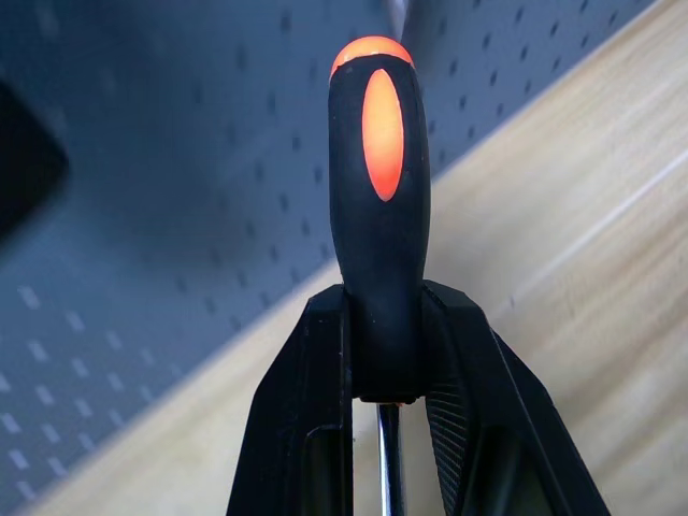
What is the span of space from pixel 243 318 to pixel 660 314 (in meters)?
0.22

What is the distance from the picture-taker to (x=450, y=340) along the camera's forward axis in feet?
0.24

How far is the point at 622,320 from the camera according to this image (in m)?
0.19

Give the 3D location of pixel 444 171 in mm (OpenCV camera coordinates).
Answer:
(67, -59, 281)

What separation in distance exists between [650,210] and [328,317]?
21.0cm

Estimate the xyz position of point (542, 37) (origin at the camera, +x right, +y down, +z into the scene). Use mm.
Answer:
(121, -136, 253)

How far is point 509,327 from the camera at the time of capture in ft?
0.69

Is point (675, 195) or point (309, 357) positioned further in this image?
point (675, 195)

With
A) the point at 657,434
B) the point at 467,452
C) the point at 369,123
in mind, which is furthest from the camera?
the point at 657,434

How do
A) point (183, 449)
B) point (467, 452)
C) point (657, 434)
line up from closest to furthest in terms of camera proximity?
point (467, 452) < point (657, 434) < point (183, 449)

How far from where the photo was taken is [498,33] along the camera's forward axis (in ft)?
0.77

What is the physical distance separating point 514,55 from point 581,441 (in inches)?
8.40

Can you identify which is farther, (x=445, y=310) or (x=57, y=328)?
(x=57, y=328)

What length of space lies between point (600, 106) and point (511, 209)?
0.295 feet

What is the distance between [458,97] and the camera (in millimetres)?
248

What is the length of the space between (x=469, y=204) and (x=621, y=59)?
0.465 ft

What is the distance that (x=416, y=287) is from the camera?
0.289ft

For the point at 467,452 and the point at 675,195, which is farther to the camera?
the point at 675,195

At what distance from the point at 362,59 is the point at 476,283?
6.57 inches

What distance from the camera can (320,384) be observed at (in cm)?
6.6

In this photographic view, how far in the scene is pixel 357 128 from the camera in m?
0.09

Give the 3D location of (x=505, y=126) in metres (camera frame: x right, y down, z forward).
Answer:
(0.110, -0.091, 0.285)

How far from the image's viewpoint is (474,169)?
0.911ft
